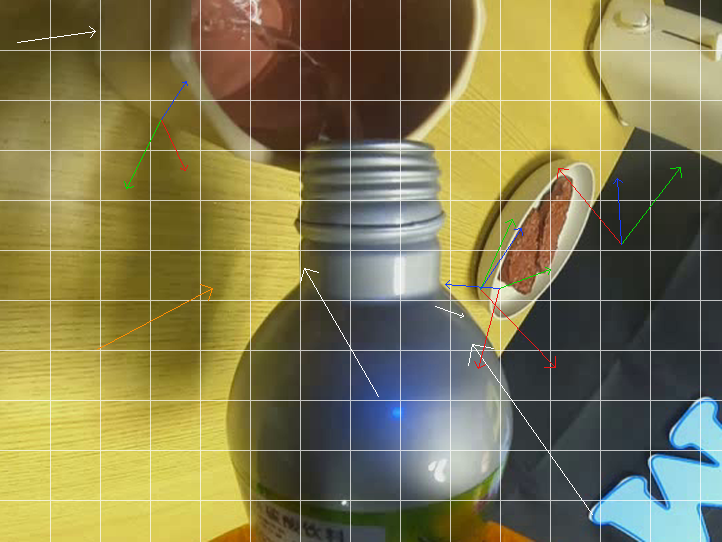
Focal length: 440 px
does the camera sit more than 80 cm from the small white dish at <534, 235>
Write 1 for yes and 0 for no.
0

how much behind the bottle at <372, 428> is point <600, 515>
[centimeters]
49.9

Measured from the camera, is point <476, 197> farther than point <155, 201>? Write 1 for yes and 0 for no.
1

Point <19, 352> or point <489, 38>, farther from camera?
point <489, 38>

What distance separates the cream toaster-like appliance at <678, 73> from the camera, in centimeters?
26.8

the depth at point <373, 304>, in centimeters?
8.1

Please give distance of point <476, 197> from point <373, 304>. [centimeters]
31.2

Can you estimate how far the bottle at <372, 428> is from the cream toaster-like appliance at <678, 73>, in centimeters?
41.0

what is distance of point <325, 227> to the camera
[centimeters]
8.1

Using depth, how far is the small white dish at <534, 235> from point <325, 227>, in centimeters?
41.0

